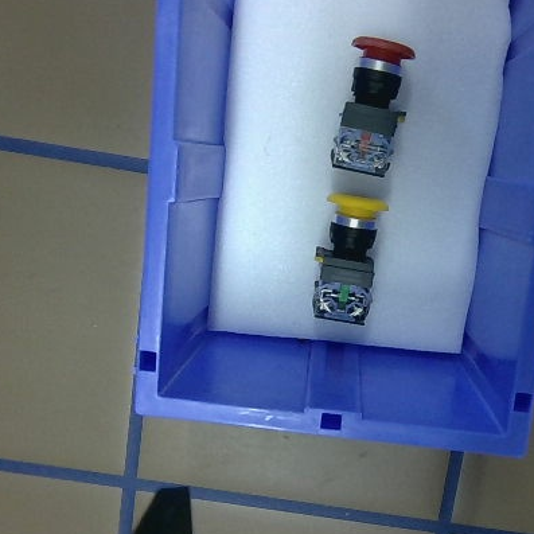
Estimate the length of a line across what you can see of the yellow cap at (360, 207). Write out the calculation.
Physical size ≈ 2.9 cm
Endpoints: (336, 204), (383, 211)
Size in the image = √((383 − 336)² + (211 − 204)²) = 48 px
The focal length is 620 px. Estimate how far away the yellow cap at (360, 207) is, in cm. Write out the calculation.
Depth = focal length × physical size ÷ size in the image = 620 × 2.9 ÷ 48 = 37.5 cm
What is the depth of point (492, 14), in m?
0.37
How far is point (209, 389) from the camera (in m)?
0.34
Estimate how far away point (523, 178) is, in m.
0.34
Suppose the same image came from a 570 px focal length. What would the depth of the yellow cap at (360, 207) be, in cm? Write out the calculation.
Depth = focal length × physical size ÷ size in the image = 570 × 2.9 ÷ 48 = 34.4 cm
